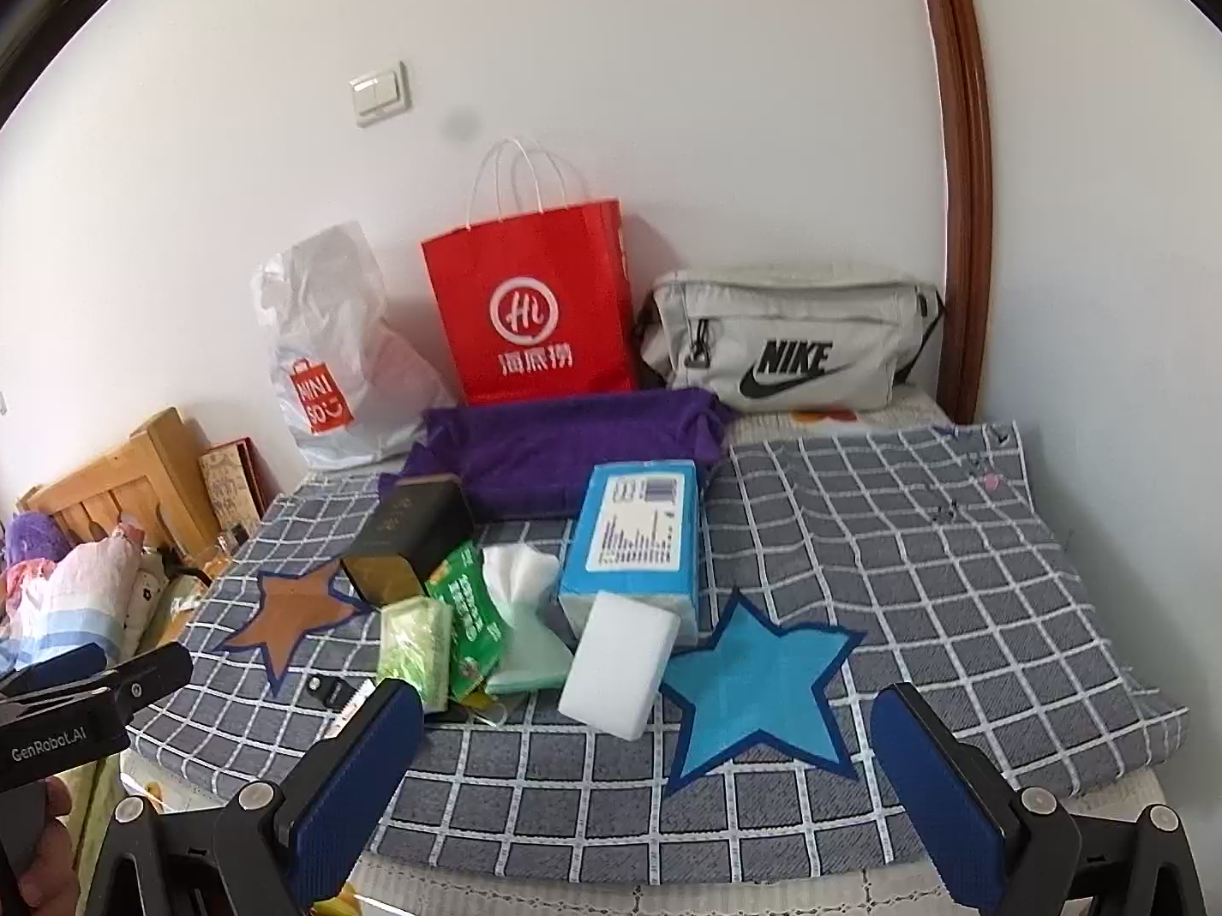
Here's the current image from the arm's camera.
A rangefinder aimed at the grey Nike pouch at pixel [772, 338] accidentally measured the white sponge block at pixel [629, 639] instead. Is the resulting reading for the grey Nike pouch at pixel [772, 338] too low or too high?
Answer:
Too low.
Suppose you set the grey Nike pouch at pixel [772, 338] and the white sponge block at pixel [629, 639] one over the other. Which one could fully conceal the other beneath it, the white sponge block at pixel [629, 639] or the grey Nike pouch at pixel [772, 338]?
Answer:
The grey Nike pouch.
